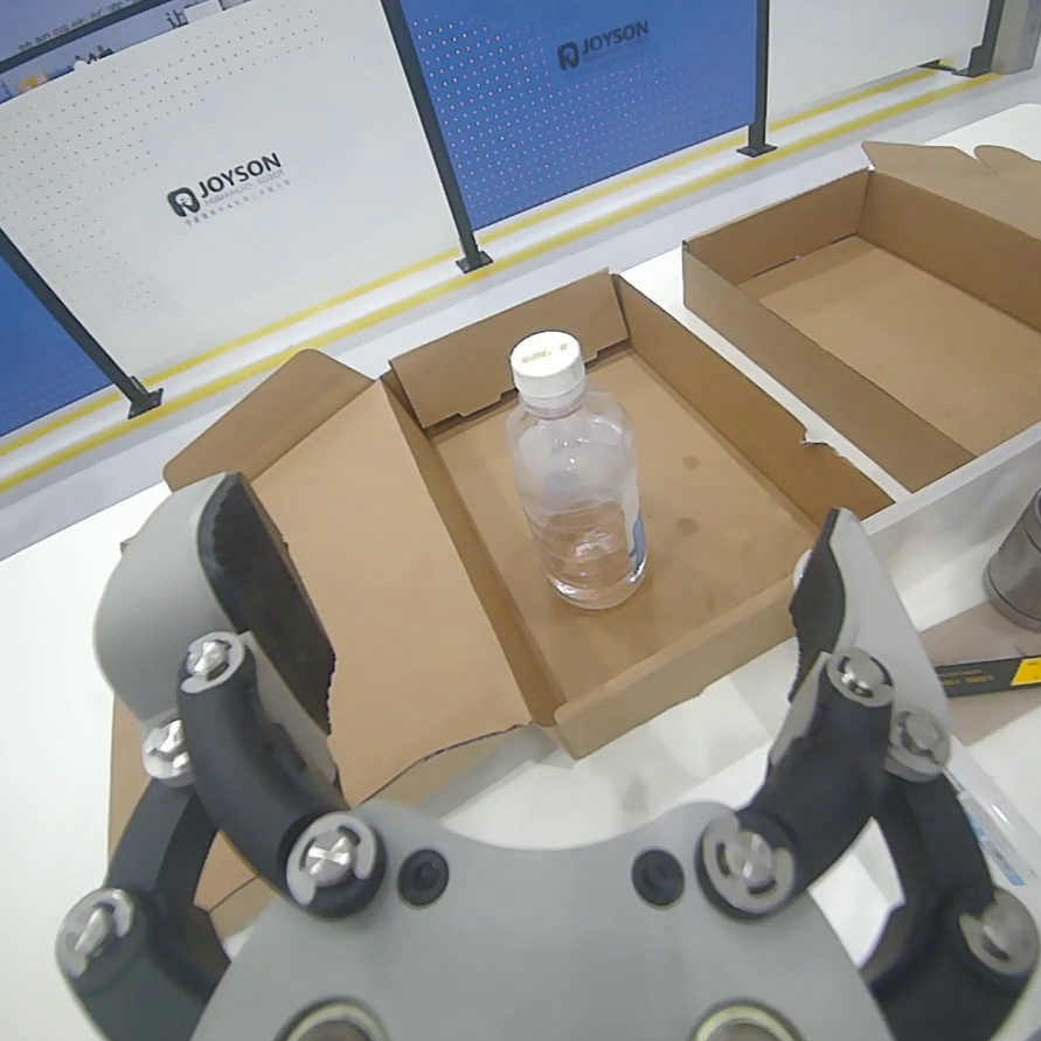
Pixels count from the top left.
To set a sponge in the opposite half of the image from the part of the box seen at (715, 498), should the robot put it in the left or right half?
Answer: left
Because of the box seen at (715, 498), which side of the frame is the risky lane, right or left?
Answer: right
